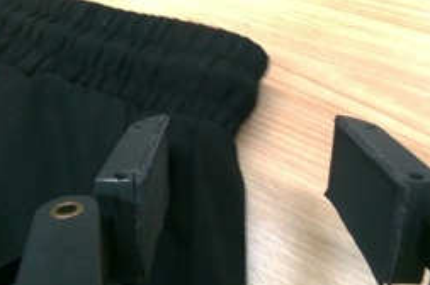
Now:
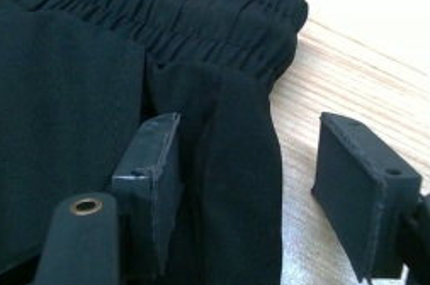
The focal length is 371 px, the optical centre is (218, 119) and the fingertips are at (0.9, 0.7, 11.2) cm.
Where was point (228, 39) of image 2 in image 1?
[199, 92]
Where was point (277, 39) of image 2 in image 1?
[241, 90]
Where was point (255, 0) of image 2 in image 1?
[222, 56]
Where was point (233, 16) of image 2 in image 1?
[203, 70]
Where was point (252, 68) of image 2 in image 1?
[220, 116]
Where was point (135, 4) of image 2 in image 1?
[118, 62]
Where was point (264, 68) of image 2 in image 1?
[230, 116]
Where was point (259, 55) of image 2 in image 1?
[226, 104]
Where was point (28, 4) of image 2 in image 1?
[24, 67]
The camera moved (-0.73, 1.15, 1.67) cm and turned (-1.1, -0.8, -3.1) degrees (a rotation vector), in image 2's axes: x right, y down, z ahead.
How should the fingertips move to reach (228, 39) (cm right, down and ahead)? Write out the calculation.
Match in image 1: (199, 92)
Lens distortion: small
With the camera's turn undone = (199, 92) rotated by (1.1, 0.8, 3.1) degrees = (206, 84)
Disparity in y = 84 − 39 = 45 px
Pixels from centre = 84 − 119 = -35 px
Depth = (focal length × move down − pixels from centre × move ahead) / disparity = (371 × 1.15 − (-35) × 1.67) / 45 = (426.65 − (-58.45)) / 45 = 485.1 / 45 = 10.8 cm
Right of the camera = (x − centre x) × depth / focal length = (228 − 218) × 10.8 / 371 = 0.3 cm
Down from the camera = (y − centre y) × depth / focal length = (39 − 119) × 10.8 / 371 = -2.3 cm
From the fingertips = (right, down, depth) − fingertips = (0.3, -2.3, 10.8) − (0.9, 0.7, 11.2) = (-0.6, -3.0, -0.4) cm
Would closing now pinch that exact spot? no
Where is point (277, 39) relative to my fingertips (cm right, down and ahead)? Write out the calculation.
Match in image 1: (241, 90)
Lens distortion: small
With the camera's turn undone = (241, 90) rotated by (1.1, 0.8, 3.1) degrees = (248, 84)
Disparity in y = 84 − 39 = 45 px
Pixels from centre = 84 − 119 = -35 px
Depth = (focal length × move down − pixels from centre × move ahead) / disparity = (371 × 1.15 − (-35) × 1.67) / 45 = (426.65 − (-58.45)) / 45 = 485.1 / 45 = 10.8 cm
Right of the camera = (x − centre x) × depth / focal length = (277 − 218) × 10.8 / 371 = 1.7 cm
Down from the camera = (y − centre y) × depth / focal length = (39 − 119) × 10.8 / 371 = -2.3 cm
From the fingertips = (right, down, depth) − fingertips = (1.7, -2.3, 10.8) − (0.9, 0.7, 11.2) = (0.8, -3.0, -0.4) cm
Would closing now pinch that exact spot? no
